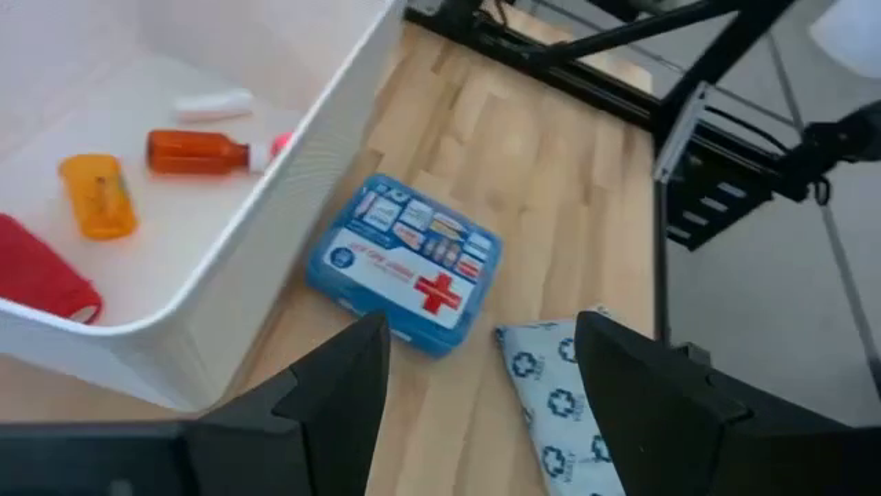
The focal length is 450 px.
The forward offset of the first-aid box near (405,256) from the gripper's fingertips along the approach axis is 28.6 centimetres.
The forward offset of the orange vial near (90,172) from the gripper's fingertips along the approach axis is 25.7 centimetres.
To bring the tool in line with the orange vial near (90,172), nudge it left.
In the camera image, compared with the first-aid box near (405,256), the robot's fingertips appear lower.
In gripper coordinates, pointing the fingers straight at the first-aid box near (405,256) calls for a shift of 4.7 centimetres to the left and 8.8 centimetres down.
